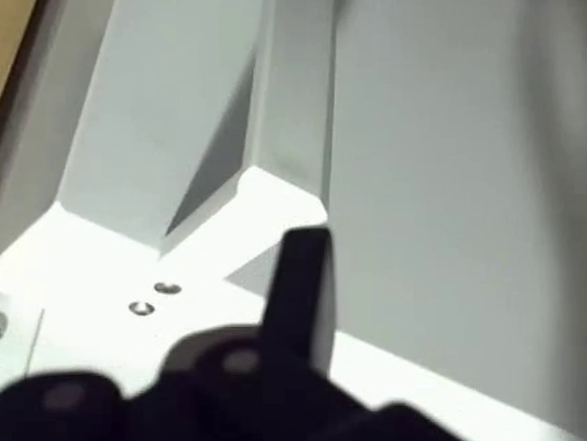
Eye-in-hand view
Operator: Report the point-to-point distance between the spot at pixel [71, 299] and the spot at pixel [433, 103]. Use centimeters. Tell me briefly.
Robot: Somewhere around 22.8 cm.
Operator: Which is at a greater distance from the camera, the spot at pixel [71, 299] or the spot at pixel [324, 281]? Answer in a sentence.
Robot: The spot at pixel [71, 299] is farther.
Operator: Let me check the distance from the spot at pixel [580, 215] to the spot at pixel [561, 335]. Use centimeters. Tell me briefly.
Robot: ~9.9 cm
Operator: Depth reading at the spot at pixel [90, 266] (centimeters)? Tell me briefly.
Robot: Maybe 37.0 cm.
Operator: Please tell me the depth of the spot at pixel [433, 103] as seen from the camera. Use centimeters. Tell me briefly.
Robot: Maybe 52.4 cm.
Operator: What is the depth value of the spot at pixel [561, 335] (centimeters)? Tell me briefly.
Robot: Approximately 50.1 cm.
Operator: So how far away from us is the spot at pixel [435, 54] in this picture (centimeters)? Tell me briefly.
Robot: Depth: 55.0 cm.
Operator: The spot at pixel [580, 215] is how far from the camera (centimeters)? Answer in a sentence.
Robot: Its depth is about 57.1 cm.
